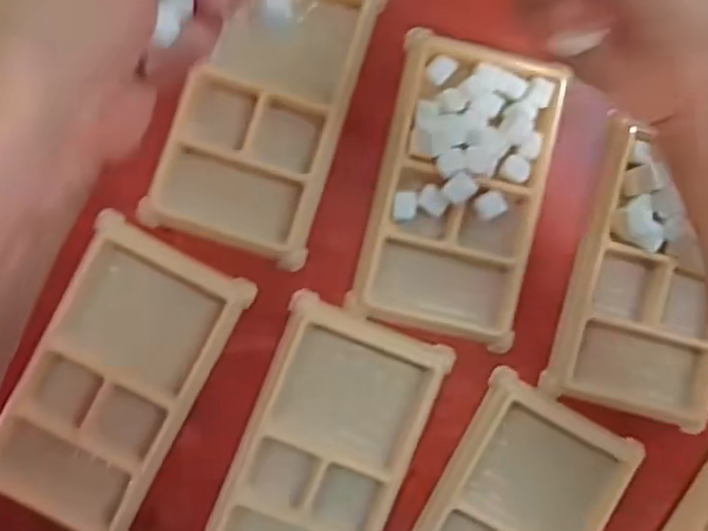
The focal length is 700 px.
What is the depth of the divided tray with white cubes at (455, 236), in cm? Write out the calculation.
Edge pixels: (490, 50), (425, 332)
Physical span ≈ 13.4 cm
Apparent span = √((490 - 425)² + (332 - 50)²) = 289 px
Depth = focal length · physical span / apparent span = 700 · 13.4 / 289 = 32.5 cm
